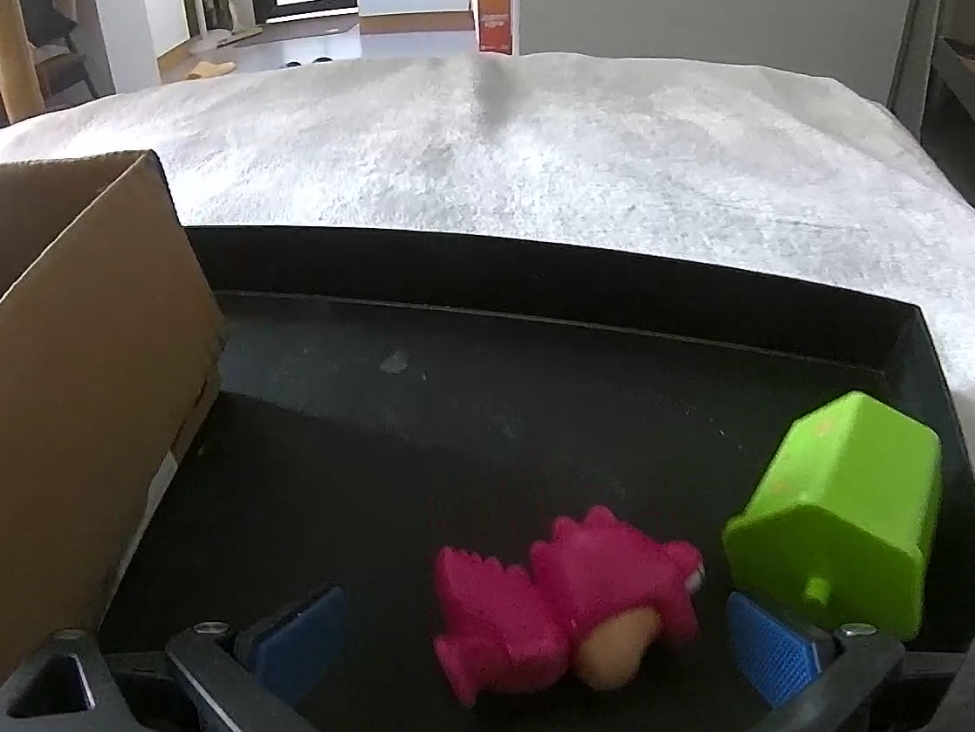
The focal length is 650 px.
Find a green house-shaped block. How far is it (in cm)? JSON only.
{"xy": [833, 535], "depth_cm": 13.1}
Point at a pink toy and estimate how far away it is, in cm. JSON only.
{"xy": [610, 590], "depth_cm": 13.6}
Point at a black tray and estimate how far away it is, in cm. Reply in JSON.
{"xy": [484, 390], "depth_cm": 21.2}
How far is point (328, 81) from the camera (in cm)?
48.5
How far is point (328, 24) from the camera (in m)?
2.391
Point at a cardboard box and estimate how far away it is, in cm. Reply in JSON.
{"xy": [18, 338], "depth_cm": 10.9}
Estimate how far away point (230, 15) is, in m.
2.391
